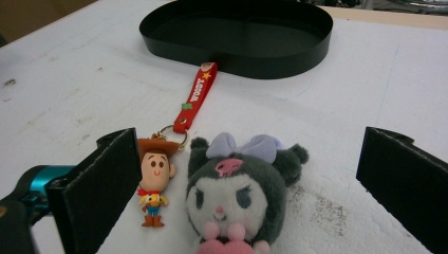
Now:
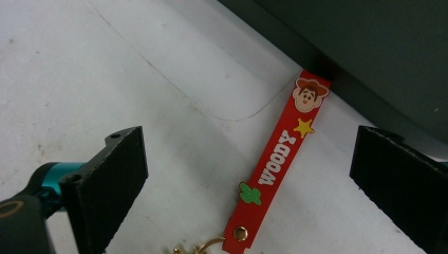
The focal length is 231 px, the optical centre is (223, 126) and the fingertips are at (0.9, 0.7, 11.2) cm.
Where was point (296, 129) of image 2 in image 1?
[203, 77]
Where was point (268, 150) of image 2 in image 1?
[193, 88]
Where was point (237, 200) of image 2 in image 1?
[181, 110]
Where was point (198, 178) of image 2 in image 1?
[161, 109]
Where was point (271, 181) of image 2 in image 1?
[196, 99]
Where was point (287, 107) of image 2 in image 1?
[198, 72]
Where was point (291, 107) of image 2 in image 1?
[200, 71]
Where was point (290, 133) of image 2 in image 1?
[201, 79]
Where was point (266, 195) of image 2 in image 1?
[195, 104]
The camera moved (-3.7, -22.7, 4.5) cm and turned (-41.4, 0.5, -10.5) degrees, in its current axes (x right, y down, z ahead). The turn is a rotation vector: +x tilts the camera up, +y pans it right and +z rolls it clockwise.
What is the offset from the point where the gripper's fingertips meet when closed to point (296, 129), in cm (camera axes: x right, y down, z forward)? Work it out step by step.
Same point in image 1: (203, 77)
Lens distortion: small
Corrected for the turn = (203, 77) rotated by (41.4, -0.5, 10.5) degrees = (225, -190)
Disparity in y = -190 - 129 = -319 px
Pixels from centre = -190 - 126 = -316 px
Depth = (focal length * move down - pixels from centre * move ahead) / disparity = (231 * (-22.7) - (-316) * 4.5) / (-319) = (-5243.7 - (-1422)) / (-319) = -3821.7 / (-319) = 12.0 cm
Right of the camera = (x - centre x) * depth / focal length = (296 - 223) * 12.0 / 231 = 3.8 cm
Down from the camera = (y - centre y) * depth / focal length = (129 - 126) * 12.0 / 231 = 0.2 cm
Offset = (right, down, depth) - fingertips = (3.8, 0.2, 12.0) - (0.9, 0.7, 11.2) = (2.9, -0.5, 0.8) cm
Would closing now pinch that exact spot? maybe
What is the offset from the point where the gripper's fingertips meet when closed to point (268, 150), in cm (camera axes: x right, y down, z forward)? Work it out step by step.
Same point in image 1: (193, 88)
Lens distortion: small
Corrected for the turn = (193, 88) rotated by (41.4, -0.5, 10.5) degrees = (207, -166)
Disparity in y = -166 - 150 = -316 px
Pixels from centre = -166 - 126 = -292 px
Depth = (focal length * move down - pixels from centre * move ahead) / disparity = (231 * (-22.7) - (-292) * 4.5) / (-316) = (-5243.7 - (-1314)) / (-316) = -3929.7 / (-316) = 12.4 cm
Right of the camera = (x - centre x) * depth / focal length = (268 - 223) * 12.4 / 231 = 2.4 cm
Down from the camera = (y - centre y) * depth / focal length = (150 - 126) * 12.4 / 231 = 1.3 cm
Offset = (right, down, depth) - fingertips = (2.4, 1.3, 12.4) - (0.9, 0.7, 11.2) = (1.5, 0.6, 1.2) cm
Would closing now pinch that exact spot? maybe
